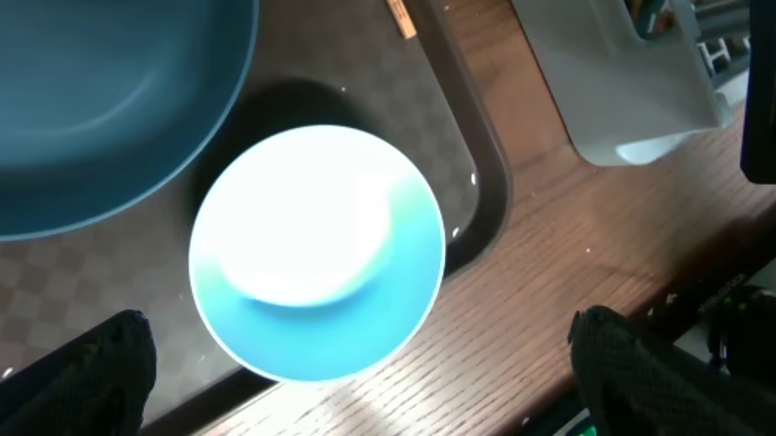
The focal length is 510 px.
Query: Tell the distance of the fingers tips to the bowl at (317,253). Answer in millimeters.
Result: Looks like 183 mm.
